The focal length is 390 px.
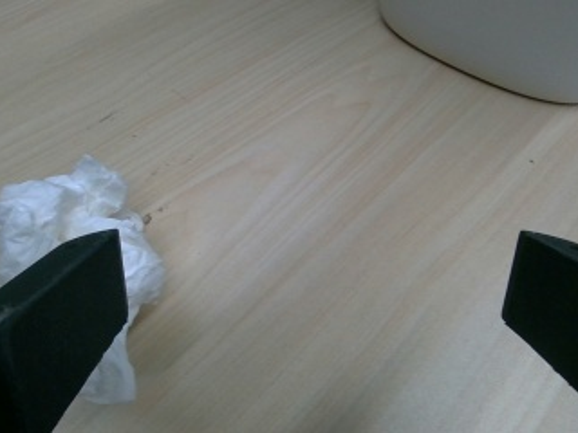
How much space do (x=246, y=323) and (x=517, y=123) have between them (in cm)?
20.0

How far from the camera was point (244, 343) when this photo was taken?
0.549 feet

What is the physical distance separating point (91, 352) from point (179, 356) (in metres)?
0.099

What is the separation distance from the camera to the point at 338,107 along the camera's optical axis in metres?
0.245

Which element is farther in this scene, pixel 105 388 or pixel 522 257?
pixel 105 388

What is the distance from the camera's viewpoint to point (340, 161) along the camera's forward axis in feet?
0.725

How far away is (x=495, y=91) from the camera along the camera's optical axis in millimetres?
255

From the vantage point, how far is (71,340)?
6.7 centimetres

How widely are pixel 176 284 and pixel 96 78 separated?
0.166 metres

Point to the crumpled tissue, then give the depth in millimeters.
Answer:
(60,213), 145 millimeters

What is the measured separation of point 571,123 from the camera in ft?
0.786

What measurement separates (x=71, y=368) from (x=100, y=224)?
0.095m

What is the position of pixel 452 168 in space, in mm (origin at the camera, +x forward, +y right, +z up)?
(219, 91, 27)

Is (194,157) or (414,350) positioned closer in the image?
(414,350)

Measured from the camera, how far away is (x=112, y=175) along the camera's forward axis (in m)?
0.163

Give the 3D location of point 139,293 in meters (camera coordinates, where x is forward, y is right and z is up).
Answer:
(0.143, -0.055, -0.028)

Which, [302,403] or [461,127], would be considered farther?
[461,127]

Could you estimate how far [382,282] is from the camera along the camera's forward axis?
183 millimetres
